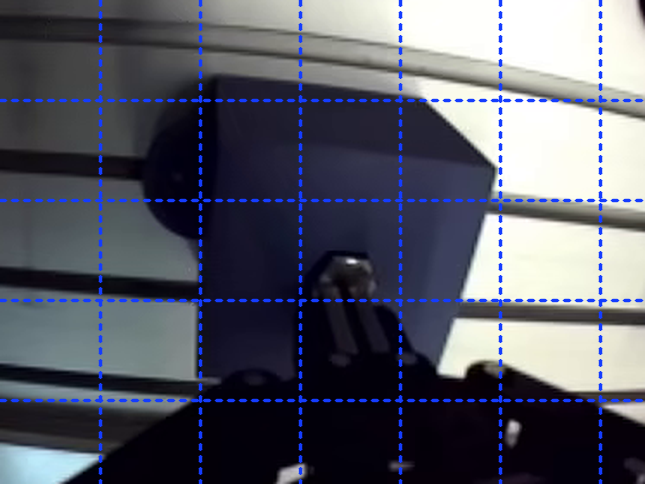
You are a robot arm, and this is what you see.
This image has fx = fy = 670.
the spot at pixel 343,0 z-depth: 0.215 m
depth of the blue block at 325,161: 0.167 m
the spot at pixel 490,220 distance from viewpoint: 0.264 m
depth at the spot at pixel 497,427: 0.113 m
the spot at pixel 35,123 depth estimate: 0.217 m
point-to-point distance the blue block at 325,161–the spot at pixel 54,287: 0.142 m
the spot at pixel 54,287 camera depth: 0.250 m
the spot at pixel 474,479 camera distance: 0.097 m
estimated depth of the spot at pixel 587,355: 0.307 m
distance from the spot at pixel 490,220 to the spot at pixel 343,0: 0.106 m
